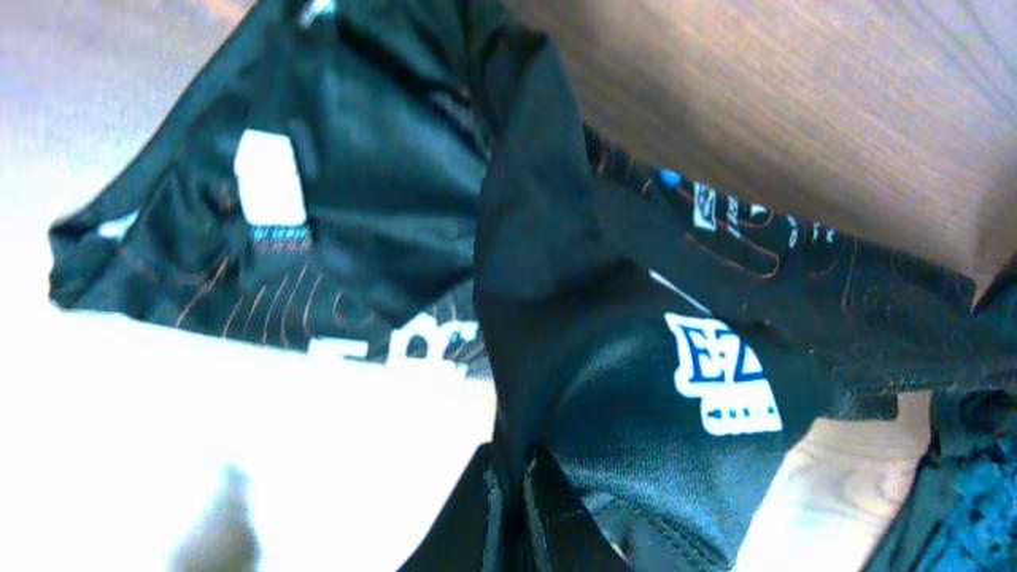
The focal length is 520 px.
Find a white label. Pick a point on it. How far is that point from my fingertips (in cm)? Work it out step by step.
Where the fingertips would meet: at (508, 469), depth ≈ 9.5 cm
White label: at (270, 191), depth ≈ 25.2 cm
Forward = object depth - fingertip depth = 25.2 - 9.5 = 15.7 cm
Right of the fingertips ≈ -11.8 cm
Down from the fingertips ≈ -8.1 cm
Total distance = √(forward² + right² + down²) = √(15.7² + (-11.8)² + (-8.1)²) = 21.2 cm
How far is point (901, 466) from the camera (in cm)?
59.8
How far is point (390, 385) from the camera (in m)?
0.33
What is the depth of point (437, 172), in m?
0.28
